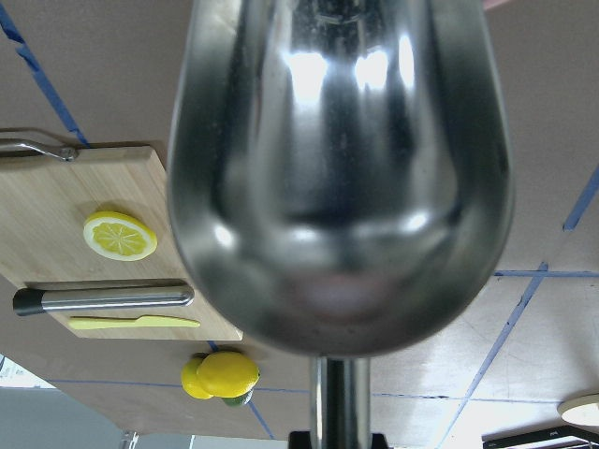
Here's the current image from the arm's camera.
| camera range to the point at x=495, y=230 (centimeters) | 10.8 |
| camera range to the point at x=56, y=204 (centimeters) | 37.7 |
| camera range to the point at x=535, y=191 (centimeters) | 34.3 |
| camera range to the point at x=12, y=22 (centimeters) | 26.5 |
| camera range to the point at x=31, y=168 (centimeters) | 34.5 |
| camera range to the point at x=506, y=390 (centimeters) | 69.8 |
